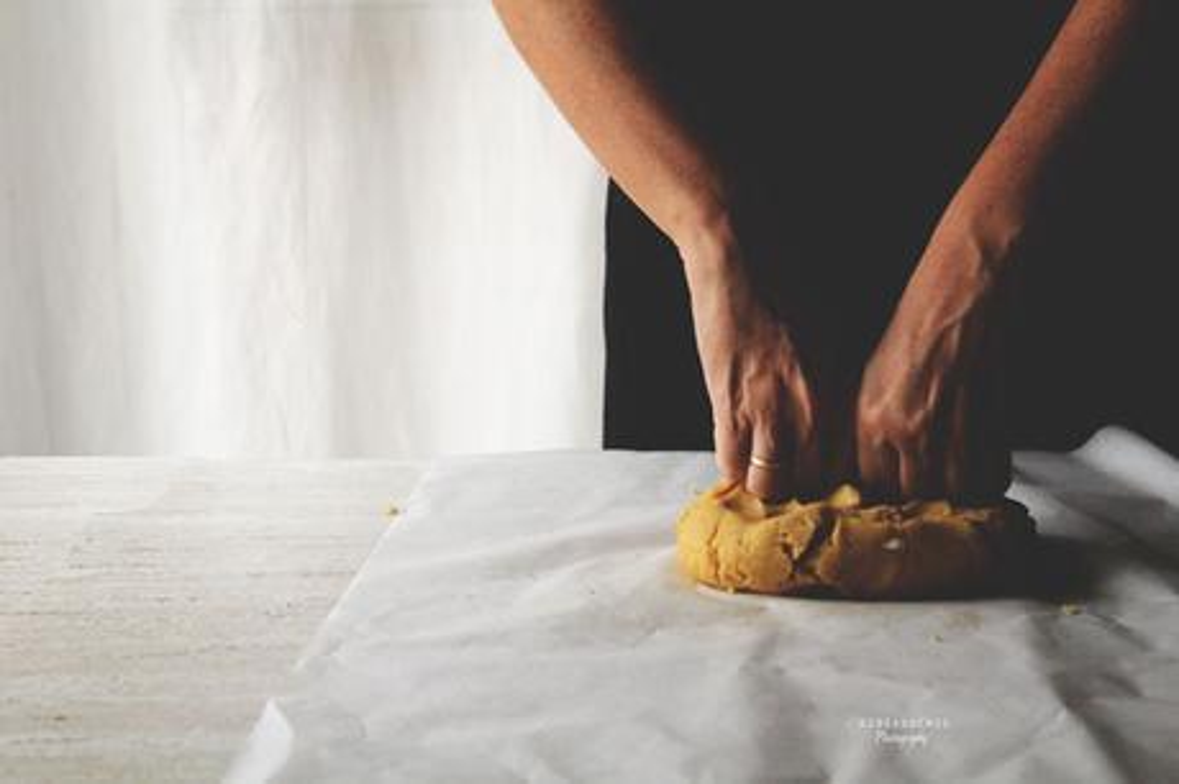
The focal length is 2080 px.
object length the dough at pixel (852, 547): 0.21 m.
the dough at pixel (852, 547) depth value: 1.24 m.
